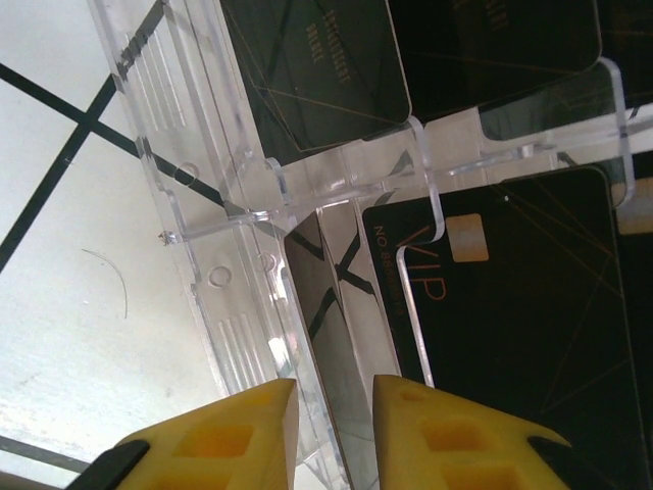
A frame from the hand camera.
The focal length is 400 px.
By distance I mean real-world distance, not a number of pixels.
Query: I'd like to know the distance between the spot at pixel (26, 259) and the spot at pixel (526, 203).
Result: approx. 140 millimeters
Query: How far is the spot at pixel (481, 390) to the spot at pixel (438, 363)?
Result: approx. 12 millimeters
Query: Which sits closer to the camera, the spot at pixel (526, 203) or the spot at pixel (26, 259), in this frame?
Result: the spot at pixel (526, 203)
